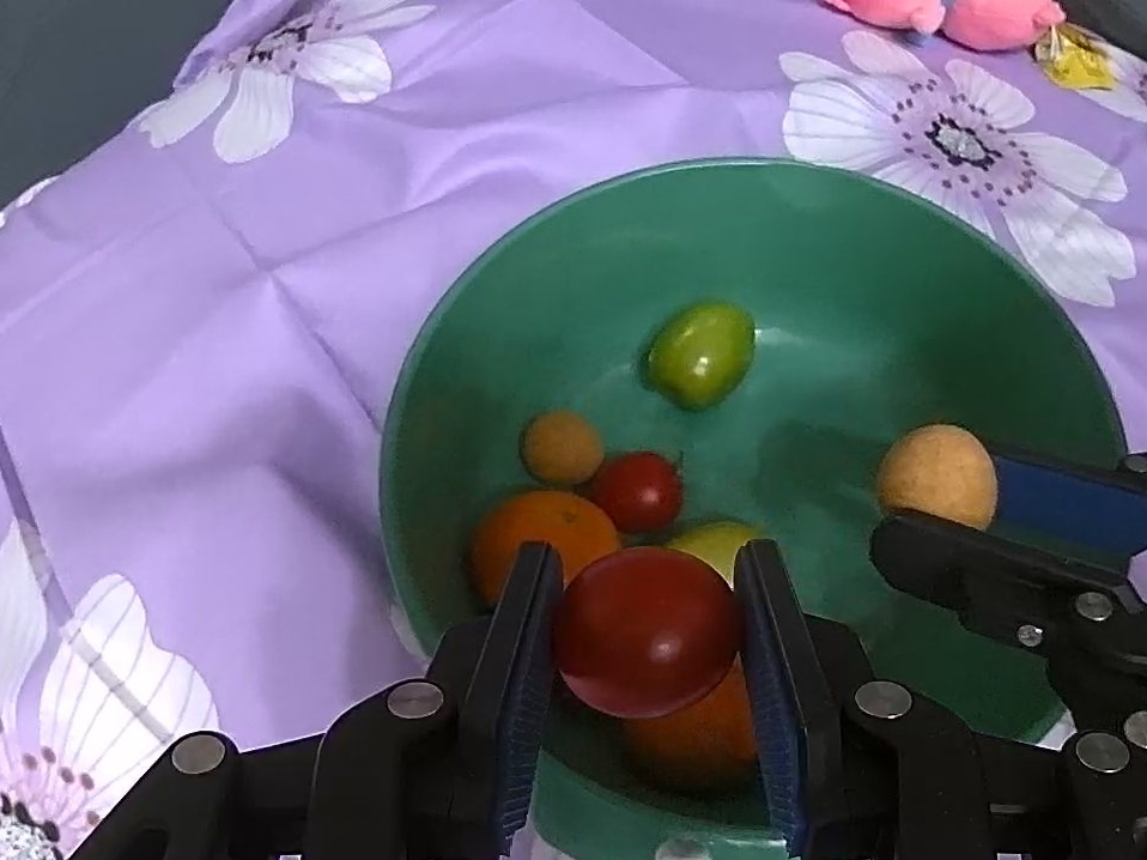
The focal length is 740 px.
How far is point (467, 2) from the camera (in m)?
0.405
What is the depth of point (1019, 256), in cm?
33.9
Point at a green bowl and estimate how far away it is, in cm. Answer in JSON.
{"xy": [893, 320], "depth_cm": 25.9}
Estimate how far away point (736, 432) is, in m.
0.264
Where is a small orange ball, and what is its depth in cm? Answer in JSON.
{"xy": [560, 520], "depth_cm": 20.6}
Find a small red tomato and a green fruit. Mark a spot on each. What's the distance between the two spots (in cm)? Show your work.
Small red tomato: at (641, 488), depth: about 23.0 cm
Green fruit: at (701, 352), depth: about 25.5 cm
Offset in the image plane: about 4.8 cm
Depth offset = 25.5 - 23.0 = 2.5 cm
Total distance = sqrt(offset in the image plane^2 + depth offset^2) = sqrt(4.8^2 + 2.5^2) = 5.4 cm
